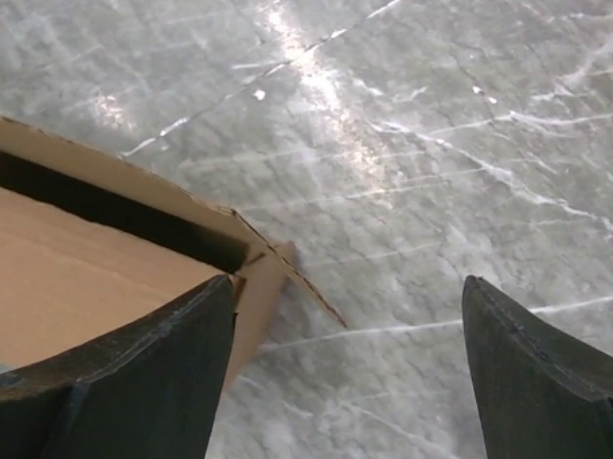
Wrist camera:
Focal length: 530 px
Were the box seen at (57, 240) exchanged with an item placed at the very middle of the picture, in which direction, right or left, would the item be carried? left
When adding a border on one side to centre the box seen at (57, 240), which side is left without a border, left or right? right
